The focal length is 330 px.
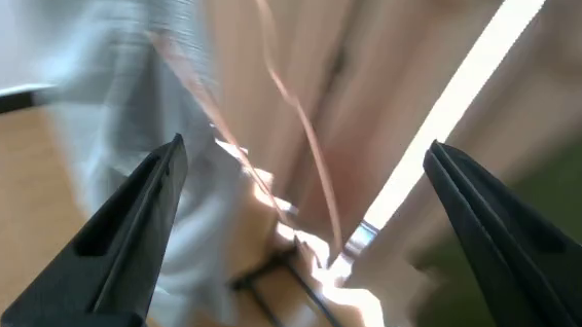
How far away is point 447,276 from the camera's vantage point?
50.7 cm

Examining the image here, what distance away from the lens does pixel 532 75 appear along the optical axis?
399mm

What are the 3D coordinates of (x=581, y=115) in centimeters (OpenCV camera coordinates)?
(28.4, -4.7, 33.0)

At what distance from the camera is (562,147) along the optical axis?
1.127 feet

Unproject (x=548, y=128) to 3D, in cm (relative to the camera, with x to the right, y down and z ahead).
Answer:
(27.9, -3.8, 36.4)

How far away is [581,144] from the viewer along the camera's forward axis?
0.325 meters

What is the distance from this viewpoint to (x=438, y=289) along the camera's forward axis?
0.524m

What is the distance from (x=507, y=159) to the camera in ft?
1.363

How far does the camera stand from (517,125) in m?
0.408

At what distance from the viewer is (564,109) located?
350 mm

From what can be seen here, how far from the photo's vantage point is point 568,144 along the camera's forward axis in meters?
0.339
